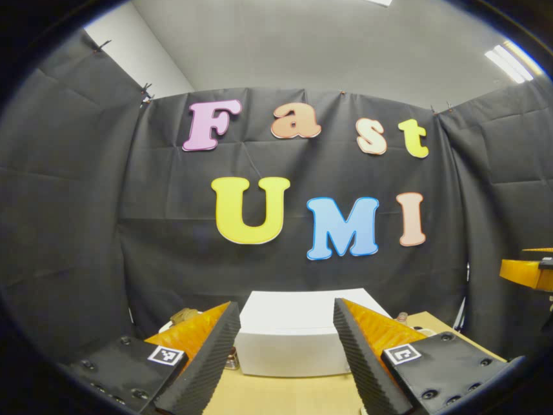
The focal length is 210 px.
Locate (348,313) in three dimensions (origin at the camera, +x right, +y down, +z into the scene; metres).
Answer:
(0.046, 0.079, 0.112)

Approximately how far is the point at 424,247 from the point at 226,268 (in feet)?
3.320

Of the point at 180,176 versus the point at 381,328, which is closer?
the point at 381,328

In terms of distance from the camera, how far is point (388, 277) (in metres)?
0.866

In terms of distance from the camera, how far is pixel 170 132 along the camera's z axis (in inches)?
37.26

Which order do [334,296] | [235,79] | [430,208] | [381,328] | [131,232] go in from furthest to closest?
[235,79] → [430,208] → [131,232] → [334,296] → [381,328]

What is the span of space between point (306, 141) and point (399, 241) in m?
0.750

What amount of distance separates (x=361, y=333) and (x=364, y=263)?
0.914 m

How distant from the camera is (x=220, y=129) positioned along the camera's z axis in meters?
0.980

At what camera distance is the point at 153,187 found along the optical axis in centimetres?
86.0

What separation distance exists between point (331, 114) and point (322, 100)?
0.129m

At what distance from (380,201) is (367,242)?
0.248 metres

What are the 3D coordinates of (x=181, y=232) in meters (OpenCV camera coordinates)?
(-0.421, 0.121, 0.841)

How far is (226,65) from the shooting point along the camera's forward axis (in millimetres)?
1646

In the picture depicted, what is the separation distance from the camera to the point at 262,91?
41.39 inches

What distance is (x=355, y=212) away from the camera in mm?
927

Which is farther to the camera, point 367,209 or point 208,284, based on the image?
point 367,209

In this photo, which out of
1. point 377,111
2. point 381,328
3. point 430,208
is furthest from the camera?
point 377,111

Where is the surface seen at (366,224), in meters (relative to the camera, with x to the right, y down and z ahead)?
(0.428, 0.090, 0.918)

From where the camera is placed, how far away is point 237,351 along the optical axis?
419mm

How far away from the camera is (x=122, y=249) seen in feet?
2.496

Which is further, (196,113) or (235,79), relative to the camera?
(235,79)

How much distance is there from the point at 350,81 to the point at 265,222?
6.318 feet
